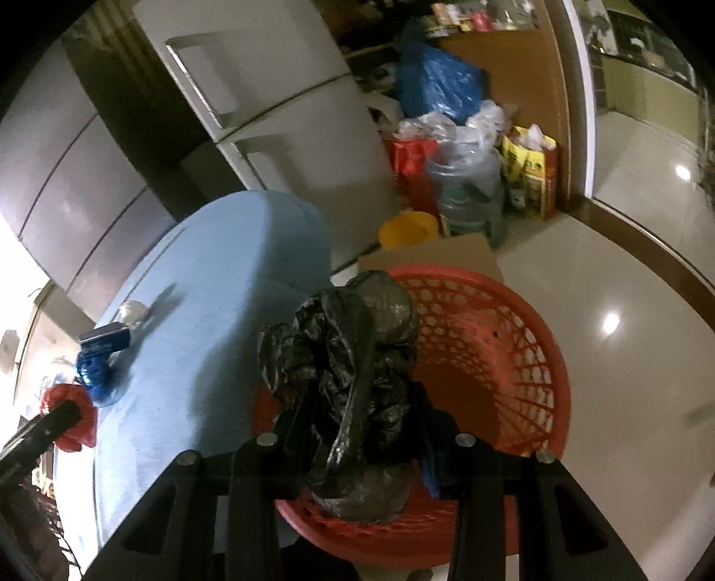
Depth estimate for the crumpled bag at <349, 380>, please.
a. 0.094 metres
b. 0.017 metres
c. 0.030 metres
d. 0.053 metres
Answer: a
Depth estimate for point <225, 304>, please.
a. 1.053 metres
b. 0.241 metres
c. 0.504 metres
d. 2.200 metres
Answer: b
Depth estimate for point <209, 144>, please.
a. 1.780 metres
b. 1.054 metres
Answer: b
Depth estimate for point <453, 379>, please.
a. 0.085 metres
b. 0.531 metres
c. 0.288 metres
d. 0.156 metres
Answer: c
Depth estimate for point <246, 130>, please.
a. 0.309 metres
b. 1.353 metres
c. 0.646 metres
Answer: c
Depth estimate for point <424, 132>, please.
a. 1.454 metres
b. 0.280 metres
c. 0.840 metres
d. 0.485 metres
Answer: c
